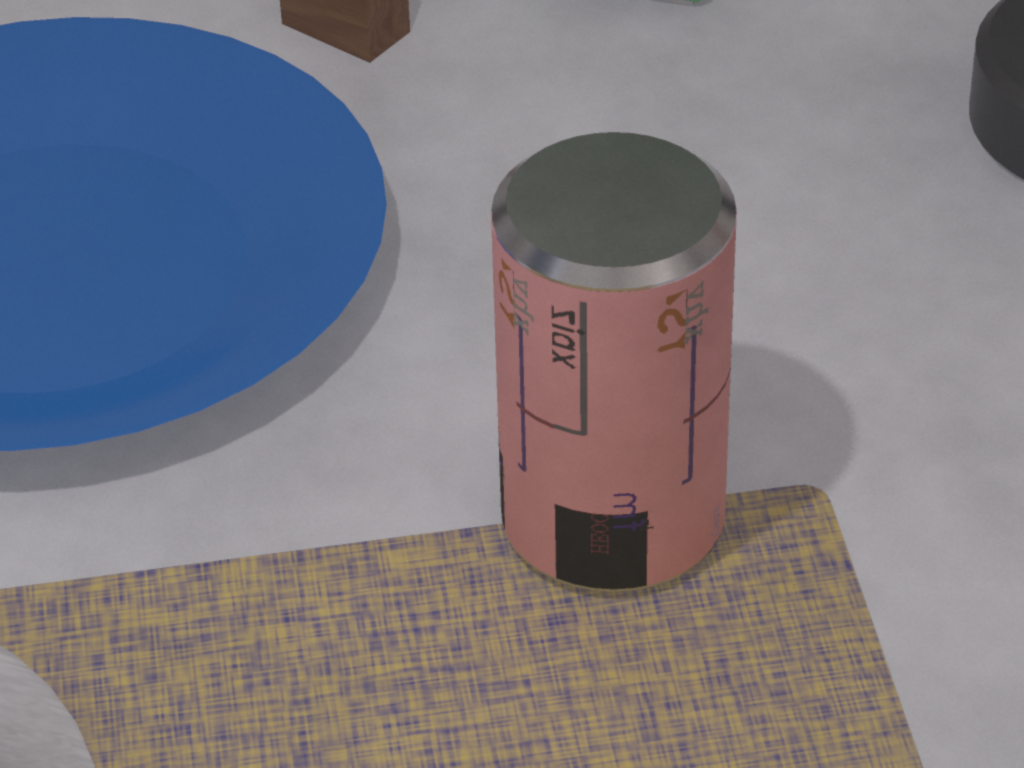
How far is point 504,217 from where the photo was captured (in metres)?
0.788

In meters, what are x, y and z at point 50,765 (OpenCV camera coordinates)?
(-0.123, 0.102, 0.786)

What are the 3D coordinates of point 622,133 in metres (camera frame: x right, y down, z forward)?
(0.030, -0.069, 0.813)

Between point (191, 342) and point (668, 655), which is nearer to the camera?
point (668, 655)

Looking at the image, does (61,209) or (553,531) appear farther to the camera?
(61,209)

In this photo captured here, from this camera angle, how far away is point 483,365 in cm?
92.7

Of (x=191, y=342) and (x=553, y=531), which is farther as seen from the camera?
(x=191, y=342)

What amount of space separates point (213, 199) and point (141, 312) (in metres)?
0.060

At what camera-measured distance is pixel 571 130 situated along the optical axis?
1016 mm

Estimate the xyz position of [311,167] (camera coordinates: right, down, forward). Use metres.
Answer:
(-0.066, -0.072, 0.979)

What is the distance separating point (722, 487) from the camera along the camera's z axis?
85.0cm

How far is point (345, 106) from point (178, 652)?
0.230m

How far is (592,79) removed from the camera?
103.7 centimetres

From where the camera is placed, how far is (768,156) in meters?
1.003

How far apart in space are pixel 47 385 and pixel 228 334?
0.059 m

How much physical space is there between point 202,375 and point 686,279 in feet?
0.636

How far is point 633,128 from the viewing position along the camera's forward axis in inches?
40.00

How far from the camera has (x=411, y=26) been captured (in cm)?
106.3

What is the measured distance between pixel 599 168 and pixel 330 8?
0.881 ft

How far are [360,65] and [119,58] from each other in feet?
0.281

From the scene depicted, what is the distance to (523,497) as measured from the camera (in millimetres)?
839
